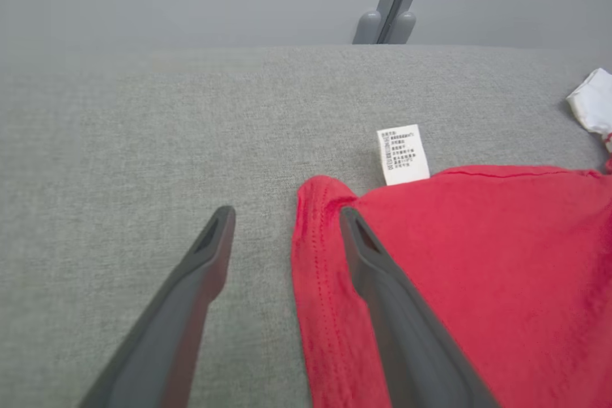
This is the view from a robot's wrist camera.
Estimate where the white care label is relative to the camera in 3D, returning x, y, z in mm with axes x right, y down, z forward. (62, -19, 157)
